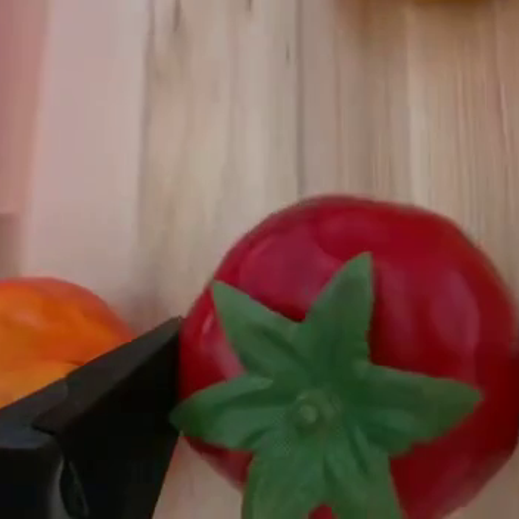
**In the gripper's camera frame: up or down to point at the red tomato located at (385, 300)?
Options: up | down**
up

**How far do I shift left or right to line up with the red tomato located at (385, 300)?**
0.1 inches right.

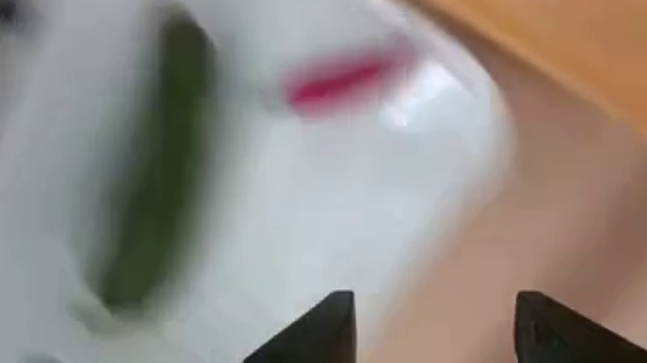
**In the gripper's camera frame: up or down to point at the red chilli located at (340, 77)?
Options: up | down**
up

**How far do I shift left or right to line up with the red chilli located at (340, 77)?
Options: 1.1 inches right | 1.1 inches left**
1.1 inches left

